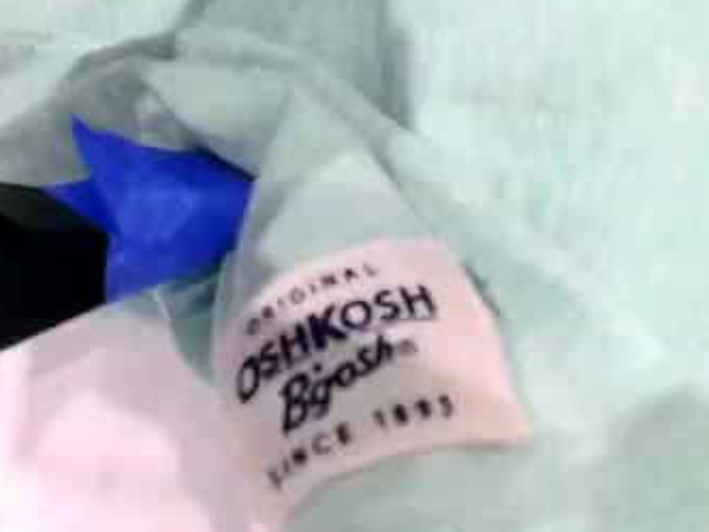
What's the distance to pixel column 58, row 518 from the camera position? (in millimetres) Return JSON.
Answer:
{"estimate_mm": 131}
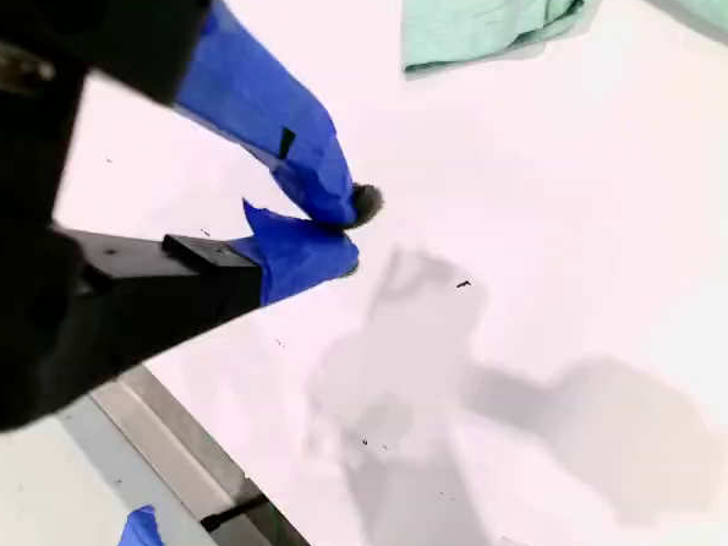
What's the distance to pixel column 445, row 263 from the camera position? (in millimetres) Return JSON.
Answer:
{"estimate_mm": 170}
